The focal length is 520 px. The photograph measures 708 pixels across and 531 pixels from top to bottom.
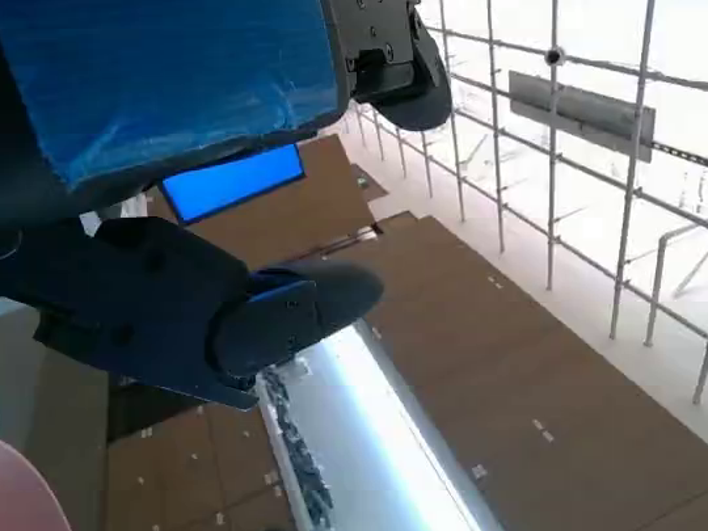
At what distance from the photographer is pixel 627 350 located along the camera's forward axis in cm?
269.4

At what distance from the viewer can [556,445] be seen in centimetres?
204.0

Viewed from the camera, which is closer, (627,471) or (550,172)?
(627,471)

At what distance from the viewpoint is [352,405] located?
265.4 cm

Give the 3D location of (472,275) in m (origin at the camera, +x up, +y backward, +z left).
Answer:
(-0.061, -3.015, -0.692)

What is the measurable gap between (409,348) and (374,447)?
533mm

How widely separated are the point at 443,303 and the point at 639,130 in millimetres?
1328

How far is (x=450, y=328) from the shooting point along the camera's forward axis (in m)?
2.71

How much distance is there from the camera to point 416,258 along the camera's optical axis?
3.28m

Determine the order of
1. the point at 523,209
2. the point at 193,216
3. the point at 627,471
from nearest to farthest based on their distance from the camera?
the point at 193,216 → the point at 627,471 → the point at 523,209

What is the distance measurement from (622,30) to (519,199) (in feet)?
4.57

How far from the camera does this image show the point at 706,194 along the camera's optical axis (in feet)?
7.95

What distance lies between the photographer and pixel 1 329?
2086mm

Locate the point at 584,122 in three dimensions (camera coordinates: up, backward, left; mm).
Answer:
(808, -2896, -1300)

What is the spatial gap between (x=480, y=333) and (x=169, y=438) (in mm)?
1628

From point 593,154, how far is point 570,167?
7.79 inches

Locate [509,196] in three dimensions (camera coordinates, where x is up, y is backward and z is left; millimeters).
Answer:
(512, -3786, -1141)

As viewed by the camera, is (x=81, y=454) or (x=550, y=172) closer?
(x=81, y=454)

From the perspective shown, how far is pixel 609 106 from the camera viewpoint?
270.5cm

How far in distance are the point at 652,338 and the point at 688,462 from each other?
3.160 ft

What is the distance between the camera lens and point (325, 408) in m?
2.68

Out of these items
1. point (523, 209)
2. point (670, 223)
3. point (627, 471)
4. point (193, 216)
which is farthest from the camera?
point (523, 209)

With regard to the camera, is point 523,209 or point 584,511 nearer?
point 584,511
